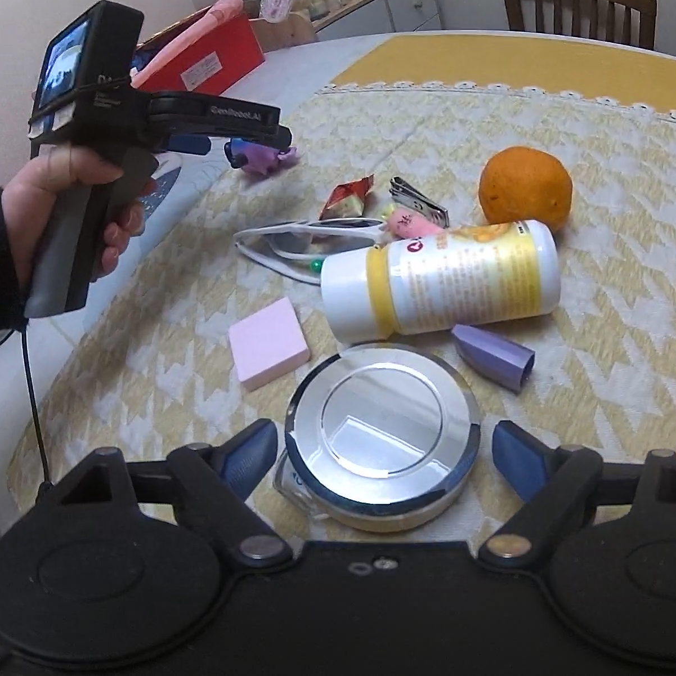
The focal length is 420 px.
**Question:** Should I tell someone to clear more table space for the purple cap at [500, 359] than for the white bottle at [472, 276]?
a: yes
b: no
**Answer:** b

**Question:** False or true: the white bottle at [472, 276] is not larger than the purple cap at [500, 359] in real life?
a: false
b: true
**Answer:** a

**Question:** If this photo were rotated 360 degrees, which side would the white bottle at [472, 276] be on, right or left?
a: left
b: right
**Answer:** b

